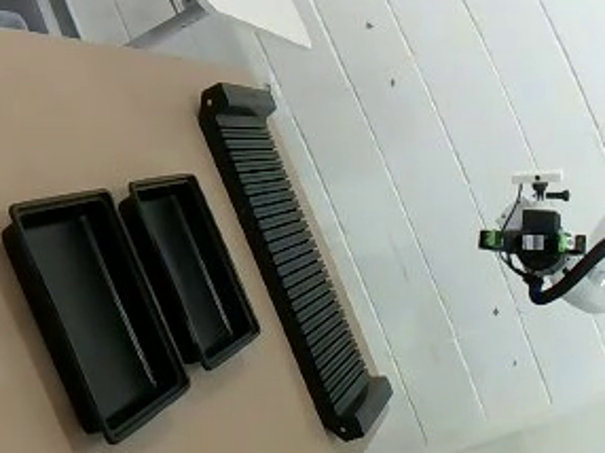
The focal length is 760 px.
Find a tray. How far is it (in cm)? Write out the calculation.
Location: (68, 248)
Edges: (48, 199), (143, 424)
Apparent span = √((143 − 48)² + (424 − 199)²) = 244 px
Physical span ≈ 19.0 cm
Depth = focal length × physical span / apparent span = 760 × 19.0 / 244 = 59.2 cm
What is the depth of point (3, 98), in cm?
60.9
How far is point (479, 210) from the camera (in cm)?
205.2
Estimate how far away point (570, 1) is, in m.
1.85
